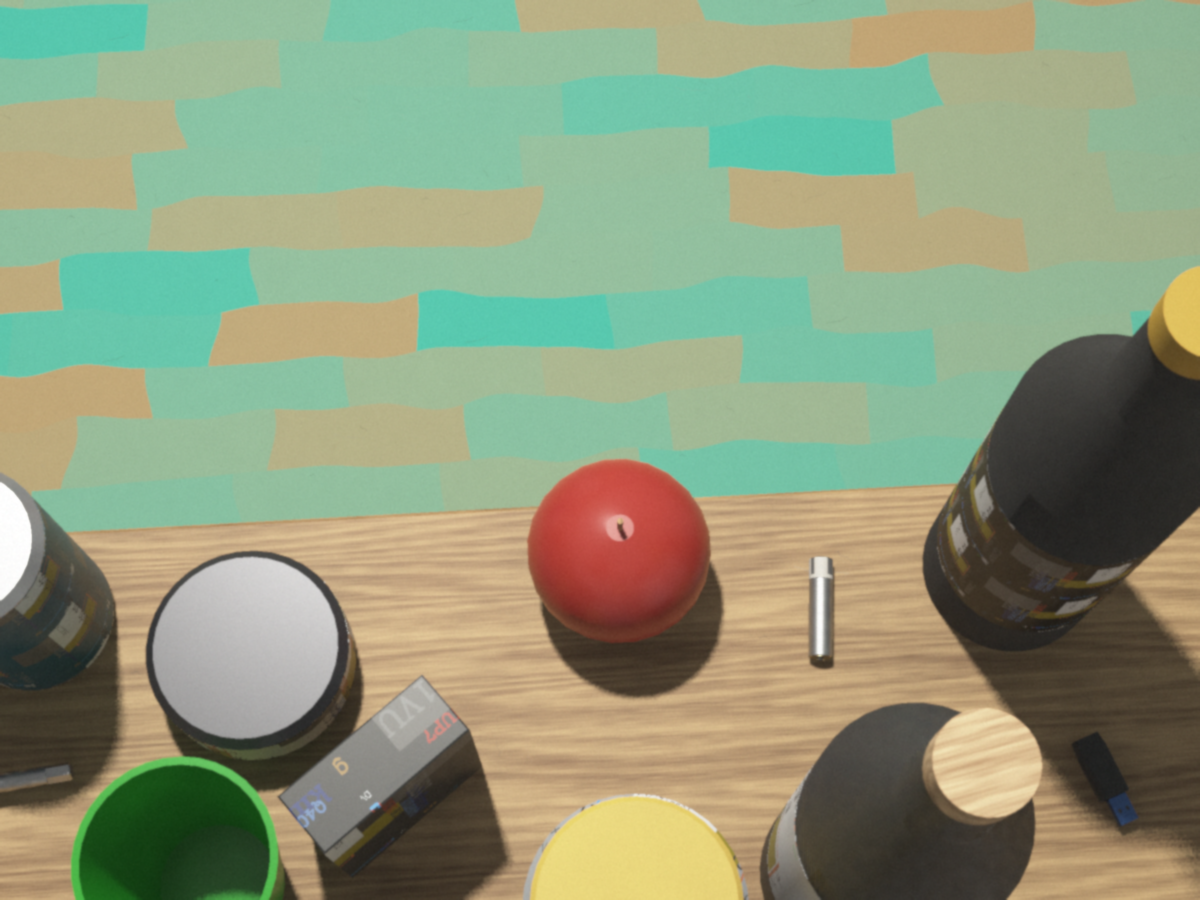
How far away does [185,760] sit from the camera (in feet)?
2.439

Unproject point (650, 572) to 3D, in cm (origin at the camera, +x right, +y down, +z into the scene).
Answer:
(2.0, 5.0, 79.5)

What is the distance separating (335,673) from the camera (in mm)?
815

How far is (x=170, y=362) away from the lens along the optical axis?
164.5 cm

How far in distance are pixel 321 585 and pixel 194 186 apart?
94.2 centimetres

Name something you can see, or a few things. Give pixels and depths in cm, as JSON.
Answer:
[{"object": "can", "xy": [251, 655], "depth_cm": 81.6}, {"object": "plug", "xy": [1104, 776], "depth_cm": 82.7}]

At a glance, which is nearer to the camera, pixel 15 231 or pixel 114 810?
pixel 114 810

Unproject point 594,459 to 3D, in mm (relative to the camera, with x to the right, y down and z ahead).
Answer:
(-5, 8, 1620)

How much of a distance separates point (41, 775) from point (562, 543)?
240 mm

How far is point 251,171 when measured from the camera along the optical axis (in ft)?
5.575

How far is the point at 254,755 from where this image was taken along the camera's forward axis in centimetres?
82.3

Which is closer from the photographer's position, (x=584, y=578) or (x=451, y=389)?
(x=584, y=578)

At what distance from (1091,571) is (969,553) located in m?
0.067

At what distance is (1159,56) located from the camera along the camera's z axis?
5.699 ft

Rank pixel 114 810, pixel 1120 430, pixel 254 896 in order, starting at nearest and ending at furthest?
1. pixel 1120 430
2. pixel 114 810
3. pixel 254 896

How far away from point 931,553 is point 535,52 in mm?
998

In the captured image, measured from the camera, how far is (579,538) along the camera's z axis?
797 mm

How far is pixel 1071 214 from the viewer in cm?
169.0
